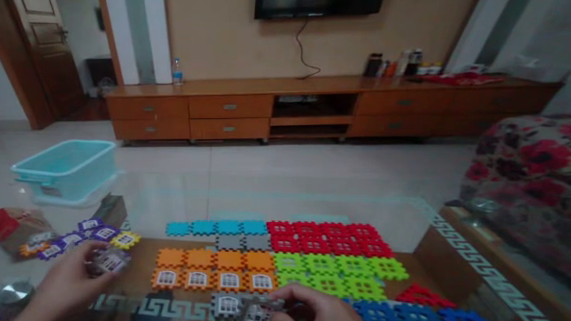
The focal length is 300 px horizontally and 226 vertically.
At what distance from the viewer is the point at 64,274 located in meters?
0.294

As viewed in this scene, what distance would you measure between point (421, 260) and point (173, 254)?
82.8 centimetres

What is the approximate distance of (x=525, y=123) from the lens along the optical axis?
48.67 inches

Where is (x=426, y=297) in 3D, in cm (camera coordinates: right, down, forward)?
(20.7, 27.9, 53.1)

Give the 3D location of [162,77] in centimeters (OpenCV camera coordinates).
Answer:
(-85.7, -79.7, 202.5)

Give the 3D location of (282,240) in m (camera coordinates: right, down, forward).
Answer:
(-0.007, 0.211, 0.612)

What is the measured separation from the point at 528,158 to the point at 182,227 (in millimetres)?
1110

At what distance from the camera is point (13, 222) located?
2.921ft

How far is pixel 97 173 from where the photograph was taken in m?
0.679

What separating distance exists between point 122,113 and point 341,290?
181.5 cm

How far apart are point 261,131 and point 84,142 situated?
135.6 centimetres

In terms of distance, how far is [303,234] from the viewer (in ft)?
2.114

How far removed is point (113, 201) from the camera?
0.793 metres

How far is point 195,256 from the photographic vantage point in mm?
525

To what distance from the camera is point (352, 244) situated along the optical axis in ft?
2.069

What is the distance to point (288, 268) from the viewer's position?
0.538 m

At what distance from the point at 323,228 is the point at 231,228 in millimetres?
193
